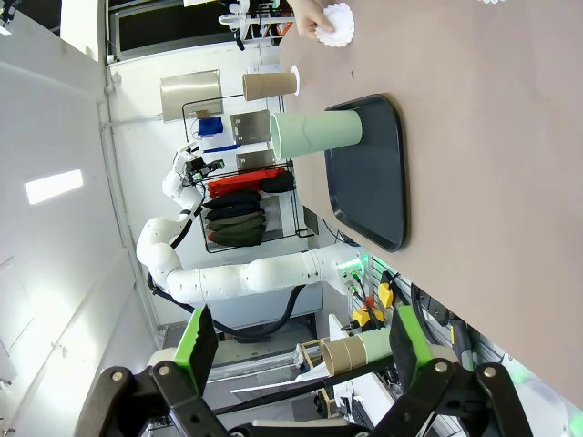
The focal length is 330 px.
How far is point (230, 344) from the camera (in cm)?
502.0
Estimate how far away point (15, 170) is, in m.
1.675
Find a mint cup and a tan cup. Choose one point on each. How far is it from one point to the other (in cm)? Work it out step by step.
Mint cup: pixel (298, 134), depth ≈ 54.3 cm
Tan cup: pixel (261, 86), depth ≈ 89.7 cm
Gap across the image ≈ 27.7 cm
Depth gap = 89.7 − 54.3 = 35.4 cm
Straight-line distance = √(gap across the image² + depth gap²) = √(27.7² + 35.4²) = 44.9 cm
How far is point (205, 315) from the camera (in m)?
0.132
